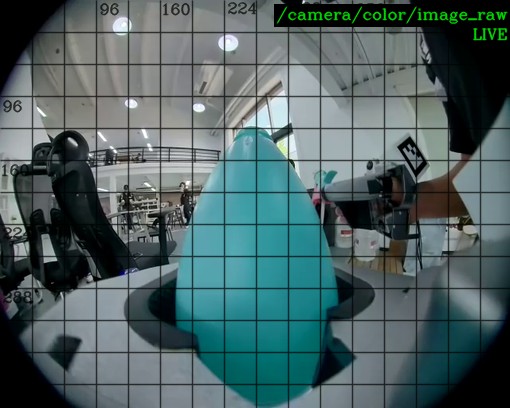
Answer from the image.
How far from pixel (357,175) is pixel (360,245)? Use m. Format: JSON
{"value_m": 1.2}

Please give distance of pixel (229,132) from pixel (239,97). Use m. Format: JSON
{"value_m": 1.7}

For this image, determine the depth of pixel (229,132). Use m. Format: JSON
{"value_m": 5.1}

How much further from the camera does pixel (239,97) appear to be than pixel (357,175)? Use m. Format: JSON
{"value_m": 1.9}

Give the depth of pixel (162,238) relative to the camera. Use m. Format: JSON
{"value_m": 0.6}

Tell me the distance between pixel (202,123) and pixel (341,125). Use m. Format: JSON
{"value_m": 6.1}

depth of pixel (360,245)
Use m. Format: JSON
{"value_m": 1.1}

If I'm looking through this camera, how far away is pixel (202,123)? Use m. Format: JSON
{"value_m": 5.1}

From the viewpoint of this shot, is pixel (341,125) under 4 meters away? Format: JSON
{"value": true}

